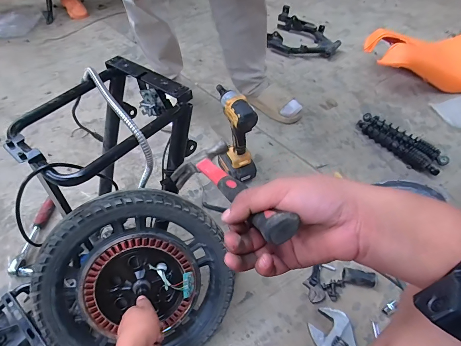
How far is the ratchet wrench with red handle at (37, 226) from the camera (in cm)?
82.8
